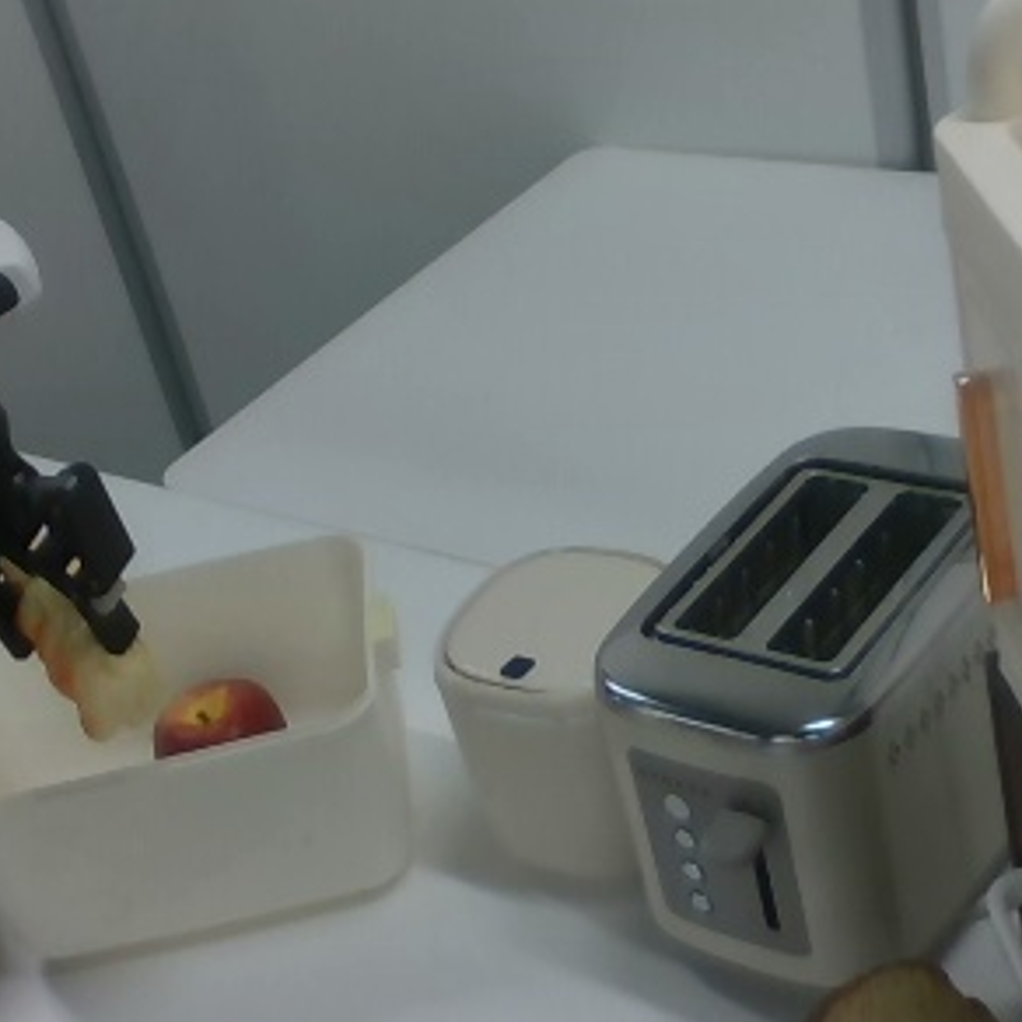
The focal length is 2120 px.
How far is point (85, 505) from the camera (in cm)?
98.9
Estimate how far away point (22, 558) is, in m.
1.007
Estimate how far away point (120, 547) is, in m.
1.017
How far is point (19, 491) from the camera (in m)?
0.988
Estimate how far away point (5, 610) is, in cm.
107.2
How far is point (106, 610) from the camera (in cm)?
103.2
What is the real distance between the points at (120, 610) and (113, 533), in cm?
4.7
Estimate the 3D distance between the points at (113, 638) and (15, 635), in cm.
6.5
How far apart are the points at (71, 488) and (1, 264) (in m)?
0.108
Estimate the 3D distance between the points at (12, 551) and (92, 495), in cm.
5.0
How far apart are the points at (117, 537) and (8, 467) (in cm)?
6.1
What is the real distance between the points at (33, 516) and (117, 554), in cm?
4.3
